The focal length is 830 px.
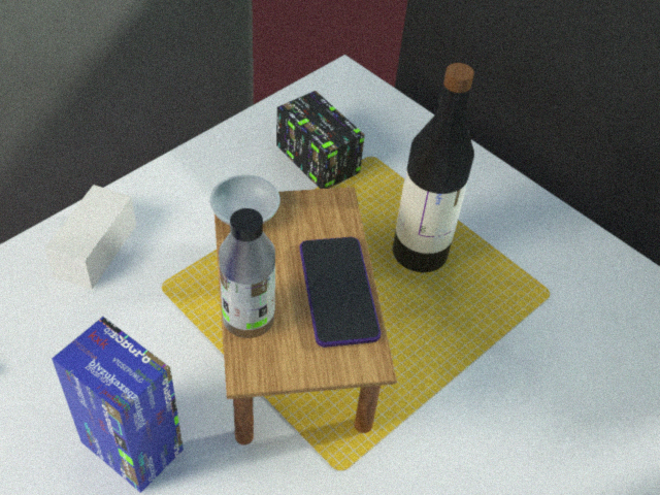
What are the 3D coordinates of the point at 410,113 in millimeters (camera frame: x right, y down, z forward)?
(128, -211, 1315)

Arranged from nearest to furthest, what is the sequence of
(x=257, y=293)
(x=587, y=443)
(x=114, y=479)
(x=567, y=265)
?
(x=257, y=293) < (x=114, y=479) < (x=587, y=443) < (x=567, y=265)

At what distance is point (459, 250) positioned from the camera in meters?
1.134

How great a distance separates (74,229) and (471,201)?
1.798 ft

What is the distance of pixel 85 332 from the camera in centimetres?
81.0

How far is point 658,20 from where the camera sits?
1.136 m

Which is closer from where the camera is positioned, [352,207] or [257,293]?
[257,293]

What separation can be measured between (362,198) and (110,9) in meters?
0.517

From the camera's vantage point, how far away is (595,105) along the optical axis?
4.219 feet

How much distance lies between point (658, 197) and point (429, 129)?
519mm

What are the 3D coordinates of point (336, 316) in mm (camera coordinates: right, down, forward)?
(7, 72, 869)

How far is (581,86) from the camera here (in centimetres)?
128.7

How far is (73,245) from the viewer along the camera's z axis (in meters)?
1.026

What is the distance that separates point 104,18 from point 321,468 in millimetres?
809

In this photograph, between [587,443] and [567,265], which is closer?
[587,443]

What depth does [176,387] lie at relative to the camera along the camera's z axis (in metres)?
0.972

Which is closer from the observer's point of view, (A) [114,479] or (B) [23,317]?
(A) [114,479]

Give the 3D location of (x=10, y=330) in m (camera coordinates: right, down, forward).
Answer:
(-0.387, 0.101, 1.008)

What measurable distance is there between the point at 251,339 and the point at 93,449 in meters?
0.220

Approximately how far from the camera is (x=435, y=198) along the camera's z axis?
0.997m

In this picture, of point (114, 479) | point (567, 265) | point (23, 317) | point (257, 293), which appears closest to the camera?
point (257, 293)

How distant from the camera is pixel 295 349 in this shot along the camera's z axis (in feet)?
2.786

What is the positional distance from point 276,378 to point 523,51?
76.8cm
